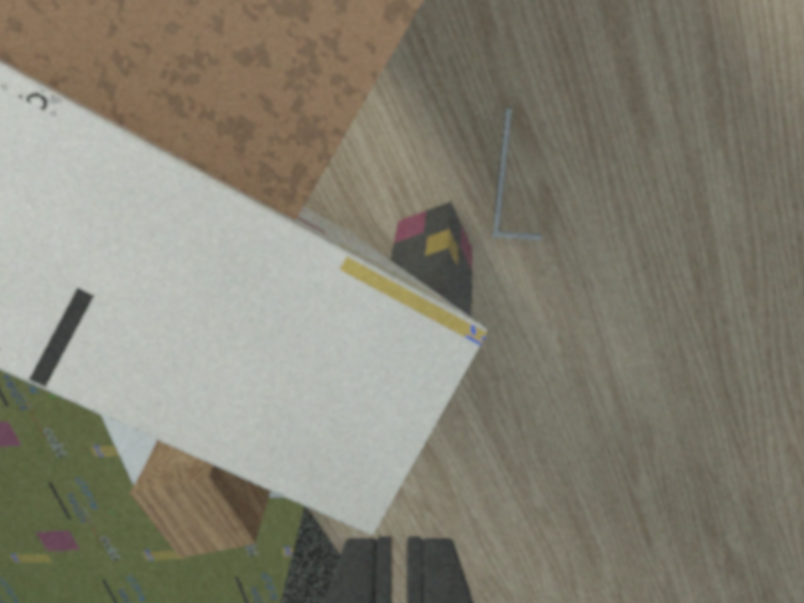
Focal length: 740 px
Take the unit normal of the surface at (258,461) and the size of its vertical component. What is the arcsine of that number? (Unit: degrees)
62

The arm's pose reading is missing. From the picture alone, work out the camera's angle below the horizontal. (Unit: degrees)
56

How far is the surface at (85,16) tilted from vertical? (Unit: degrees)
90

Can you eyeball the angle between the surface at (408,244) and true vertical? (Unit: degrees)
0

